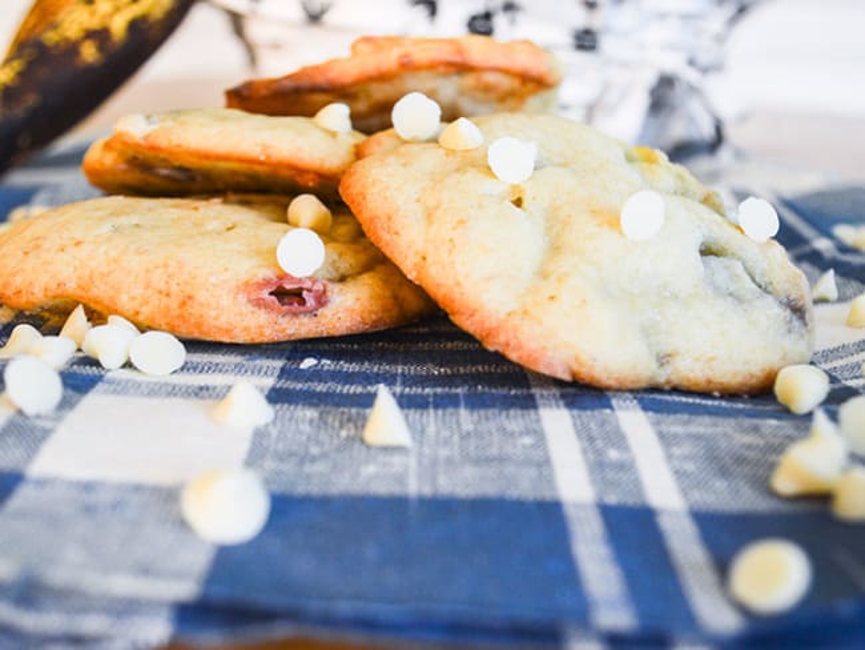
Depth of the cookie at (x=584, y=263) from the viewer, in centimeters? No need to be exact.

Roughly 19 centimeters

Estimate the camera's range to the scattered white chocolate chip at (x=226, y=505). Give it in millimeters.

Roughly 154 millimeters

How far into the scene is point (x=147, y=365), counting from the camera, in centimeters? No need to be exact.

Roughly 20 centimeters

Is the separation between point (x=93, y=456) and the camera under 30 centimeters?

Yep

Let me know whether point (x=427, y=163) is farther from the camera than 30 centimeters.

Nope

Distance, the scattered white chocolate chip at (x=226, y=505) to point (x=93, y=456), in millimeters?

Roughly 25 millimeters

